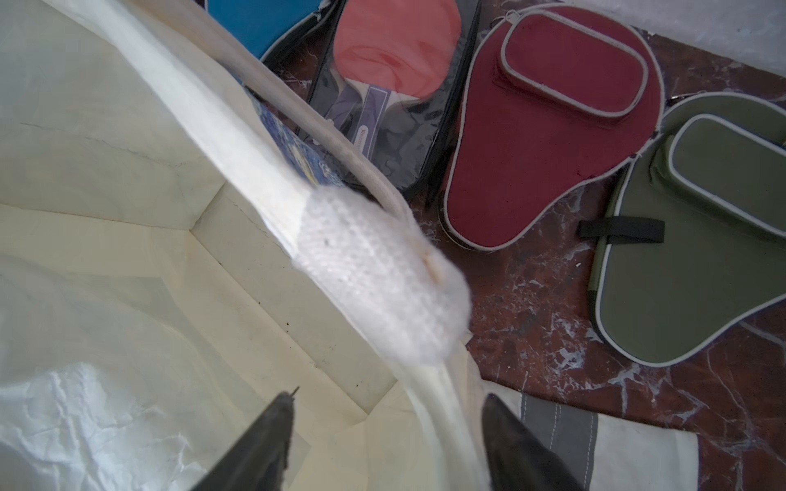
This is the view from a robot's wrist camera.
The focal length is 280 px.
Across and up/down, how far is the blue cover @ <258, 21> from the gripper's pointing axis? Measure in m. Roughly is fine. 0.16 left / 0.17 up
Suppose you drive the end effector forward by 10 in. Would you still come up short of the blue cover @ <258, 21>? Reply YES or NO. YES
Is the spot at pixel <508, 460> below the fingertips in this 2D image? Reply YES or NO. YES
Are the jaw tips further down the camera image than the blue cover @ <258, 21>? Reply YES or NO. YES
